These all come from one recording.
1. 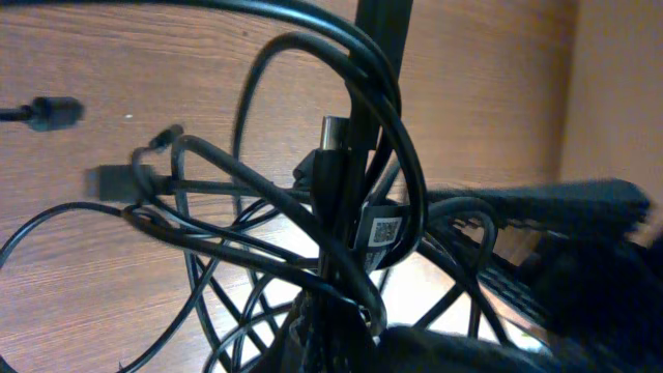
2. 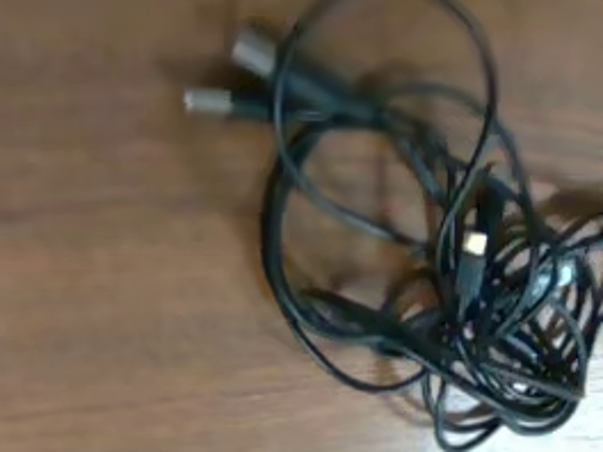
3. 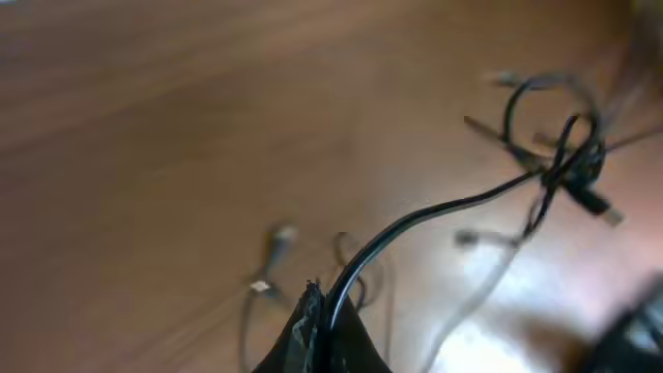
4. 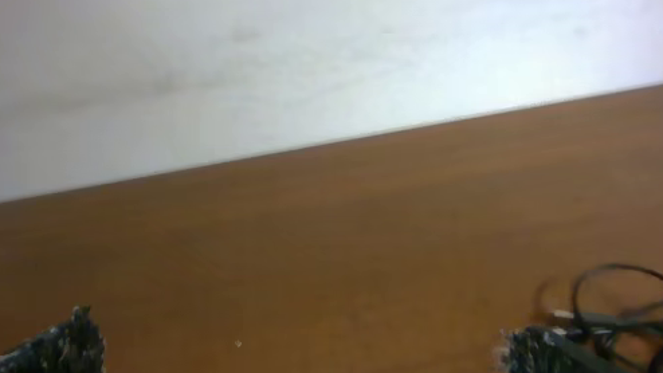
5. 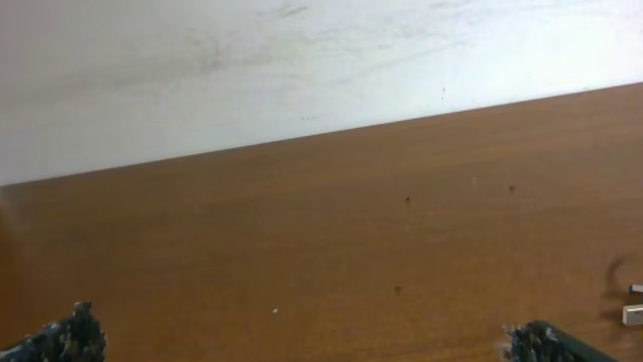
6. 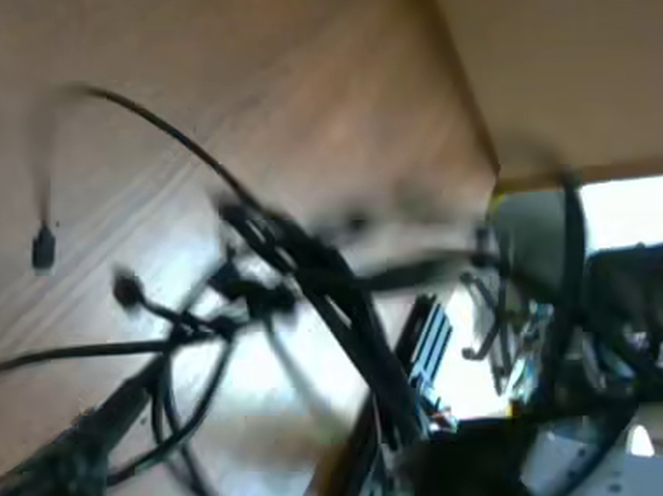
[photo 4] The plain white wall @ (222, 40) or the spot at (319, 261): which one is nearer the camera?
The spot at (319, 261)

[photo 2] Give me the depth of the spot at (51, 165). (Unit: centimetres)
23.9 centimetres

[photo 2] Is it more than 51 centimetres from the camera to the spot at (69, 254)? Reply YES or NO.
NO

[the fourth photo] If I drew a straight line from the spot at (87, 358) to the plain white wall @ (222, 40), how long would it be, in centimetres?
52.9 centimetres

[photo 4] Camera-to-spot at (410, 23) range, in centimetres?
57.5 centimetres

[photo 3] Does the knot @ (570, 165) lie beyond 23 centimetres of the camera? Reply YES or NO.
YES

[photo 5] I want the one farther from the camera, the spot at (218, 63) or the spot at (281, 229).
The spot at (218, 63)

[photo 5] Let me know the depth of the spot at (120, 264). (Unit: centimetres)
43.4 centimetres

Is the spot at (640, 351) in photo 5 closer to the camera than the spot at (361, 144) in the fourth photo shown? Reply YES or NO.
YES

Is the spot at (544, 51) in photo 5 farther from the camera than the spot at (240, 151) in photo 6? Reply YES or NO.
YES

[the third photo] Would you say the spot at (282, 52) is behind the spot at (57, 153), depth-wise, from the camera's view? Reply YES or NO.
YES

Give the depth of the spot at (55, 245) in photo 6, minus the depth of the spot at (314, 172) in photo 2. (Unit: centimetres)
7.4 centimetres

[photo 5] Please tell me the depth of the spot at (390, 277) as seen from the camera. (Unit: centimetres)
35.2 centimetres

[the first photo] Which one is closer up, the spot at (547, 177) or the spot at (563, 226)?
The spot at (563, 226)

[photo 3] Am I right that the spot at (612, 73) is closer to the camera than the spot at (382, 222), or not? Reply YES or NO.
NO

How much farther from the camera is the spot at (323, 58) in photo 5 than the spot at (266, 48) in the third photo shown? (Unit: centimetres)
15.0 centimetres

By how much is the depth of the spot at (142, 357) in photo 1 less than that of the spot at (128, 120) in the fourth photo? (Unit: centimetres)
27.9 centimetres

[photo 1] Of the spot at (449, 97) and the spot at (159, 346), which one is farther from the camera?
The spot at (449, 97)

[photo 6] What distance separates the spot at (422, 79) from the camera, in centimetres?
74.9 centimetres

